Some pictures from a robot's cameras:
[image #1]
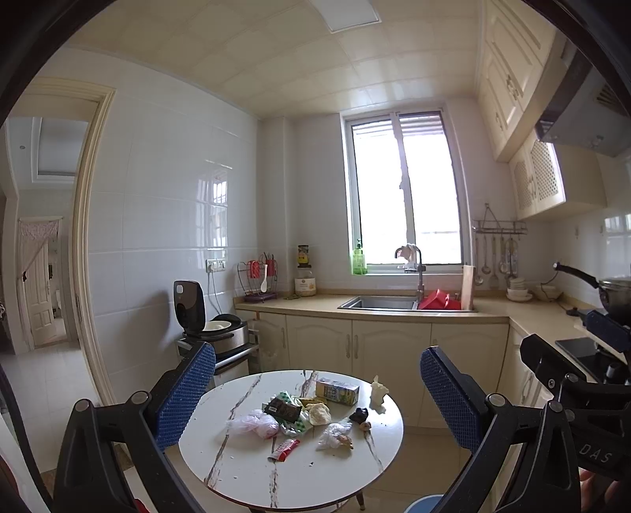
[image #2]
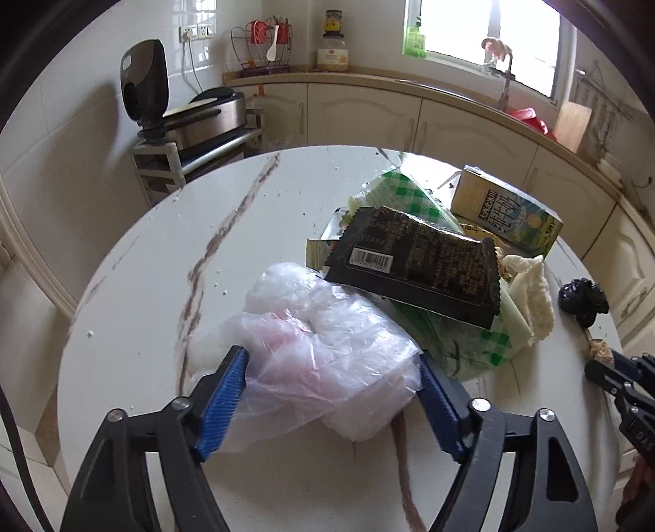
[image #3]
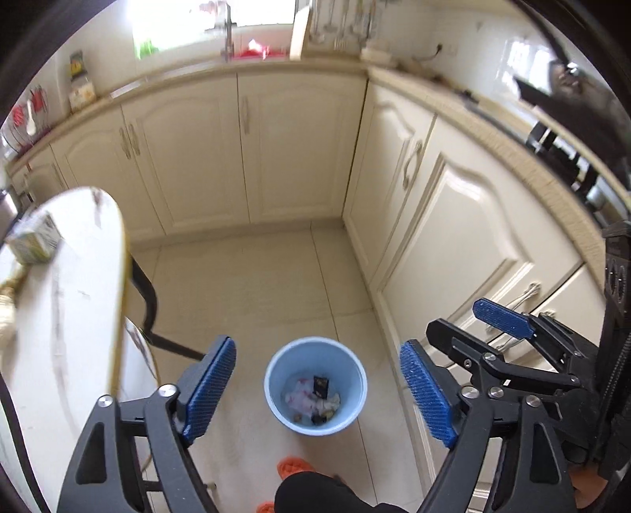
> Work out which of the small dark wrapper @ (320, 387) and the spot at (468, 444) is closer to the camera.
spot at (468, 444)
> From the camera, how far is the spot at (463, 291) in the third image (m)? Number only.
0.43
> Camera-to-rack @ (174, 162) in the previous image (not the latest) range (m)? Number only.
0.52
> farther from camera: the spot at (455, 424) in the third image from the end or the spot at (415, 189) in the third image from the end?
spot at (415, 189) in the third image from the end
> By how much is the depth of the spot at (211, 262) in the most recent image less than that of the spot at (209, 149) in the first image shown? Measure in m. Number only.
0.39
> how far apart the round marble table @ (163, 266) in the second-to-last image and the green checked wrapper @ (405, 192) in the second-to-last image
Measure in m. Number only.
0.18
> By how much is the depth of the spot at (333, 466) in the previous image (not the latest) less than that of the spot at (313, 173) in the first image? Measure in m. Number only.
1.65
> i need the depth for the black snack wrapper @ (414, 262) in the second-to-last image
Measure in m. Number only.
0.12
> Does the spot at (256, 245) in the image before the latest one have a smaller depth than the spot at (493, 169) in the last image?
Yes
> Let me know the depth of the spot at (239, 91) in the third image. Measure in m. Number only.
0.53
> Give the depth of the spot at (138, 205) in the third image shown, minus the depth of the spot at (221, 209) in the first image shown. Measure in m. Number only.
-0.72
